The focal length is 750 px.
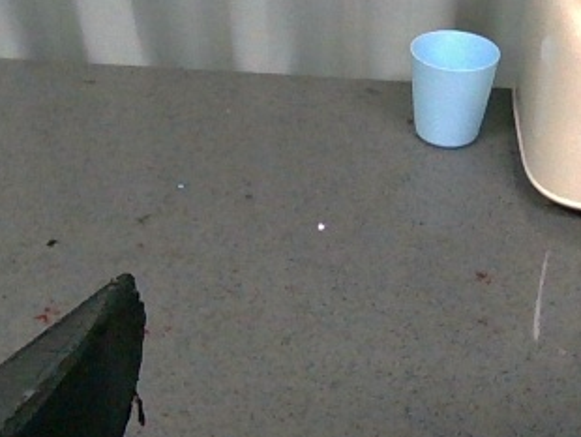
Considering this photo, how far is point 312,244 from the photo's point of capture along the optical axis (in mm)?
555

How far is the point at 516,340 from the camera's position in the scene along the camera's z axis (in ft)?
1.545

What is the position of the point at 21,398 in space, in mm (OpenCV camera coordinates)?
(-26, 17, 79)

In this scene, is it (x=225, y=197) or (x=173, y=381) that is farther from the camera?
(x=225, y=197)

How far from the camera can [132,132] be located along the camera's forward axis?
695 millimetres

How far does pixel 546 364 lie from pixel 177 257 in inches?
10.32

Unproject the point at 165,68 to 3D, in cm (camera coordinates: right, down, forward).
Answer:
(-13.0, -15.9, 80.0)

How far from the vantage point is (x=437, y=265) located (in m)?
0.530

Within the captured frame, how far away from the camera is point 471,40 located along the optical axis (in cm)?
65.2

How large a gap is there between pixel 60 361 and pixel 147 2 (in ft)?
2.381

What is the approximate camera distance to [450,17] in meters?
0.714

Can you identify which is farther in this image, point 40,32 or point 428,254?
point 40,32

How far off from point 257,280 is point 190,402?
107mm

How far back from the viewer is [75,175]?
64.0 centimetres

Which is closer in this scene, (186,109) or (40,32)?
(186,109)

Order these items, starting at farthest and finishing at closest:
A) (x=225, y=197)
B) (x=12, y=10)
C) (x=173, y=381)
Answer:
1. (x=12, y=10)
2. (x=225, y=197)
3. (x=173, y=381)

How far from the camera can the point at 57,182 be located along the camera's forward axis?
0.630m

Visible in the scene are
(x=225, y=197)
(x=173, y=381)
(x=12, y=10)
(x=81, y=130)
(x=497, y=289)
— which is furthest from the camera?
(x=12, y=10)

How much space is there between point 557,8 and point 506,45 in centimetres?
21.7

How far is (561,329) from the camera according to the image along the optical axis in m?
0.477

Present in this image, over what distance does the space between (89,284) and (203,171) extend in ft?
0.498

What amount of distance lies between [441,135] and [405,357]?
25.3cm

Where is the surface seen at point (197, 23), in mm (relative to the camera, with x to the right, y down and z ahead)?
(-96, -203, 780)
